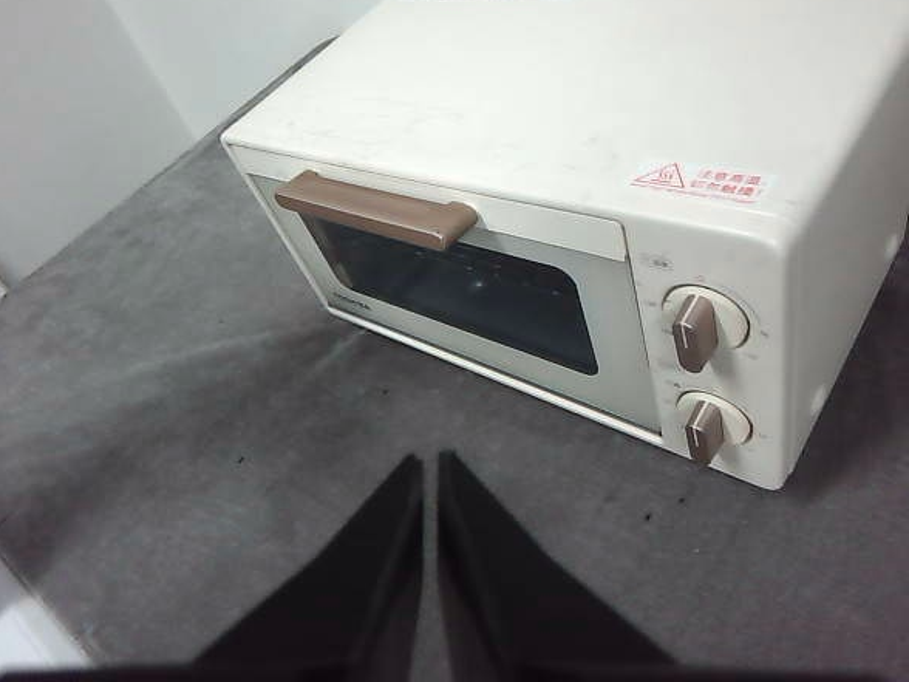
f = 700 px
If a zoomed-in crop is centered on the knob seen at [708, 322] and I want it on the handle seen at [425, 225] instead, which way do I slide the crop, right or left?
[A] right [B] left

[B] left

Starting at the knob seen at [708, 322] and applying the offset to the handle seen at [425, 225] twice, on which side of the handle seen at [425, 225] do you land, left or right?
[A] right [B] left

[B] left

